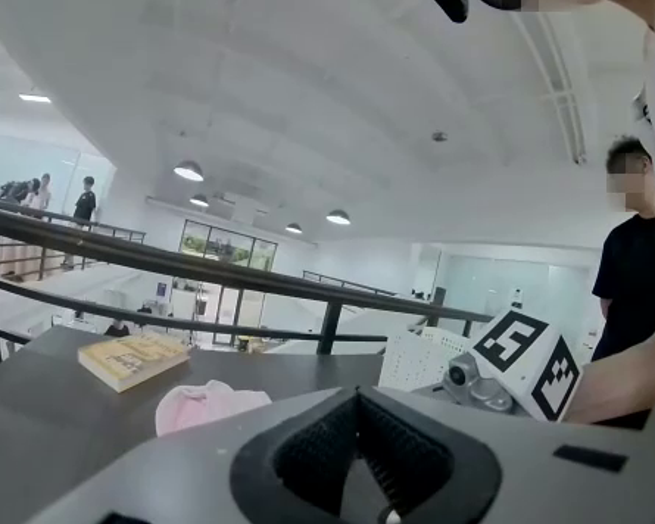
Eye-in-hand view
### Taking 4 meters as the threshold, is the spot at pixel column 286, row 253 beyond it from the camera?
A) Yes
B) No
A

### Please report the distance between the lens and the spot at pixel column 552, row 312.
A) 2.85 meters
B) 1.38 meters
A

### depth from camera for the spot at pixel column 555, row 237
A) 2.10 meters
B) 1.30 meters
A

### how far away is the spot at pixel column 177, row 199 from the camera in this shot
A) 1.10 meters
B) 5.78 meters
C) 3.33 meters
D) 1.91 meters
B

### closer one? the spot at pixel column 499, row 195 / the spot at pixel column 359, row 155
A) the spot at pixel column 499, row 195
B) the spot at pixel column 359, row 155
A

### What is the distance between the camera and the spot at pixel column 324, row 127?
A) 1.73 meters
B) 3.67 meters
B

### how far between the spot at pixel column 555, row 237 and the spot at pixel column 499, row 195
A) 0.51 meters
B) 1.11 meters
B

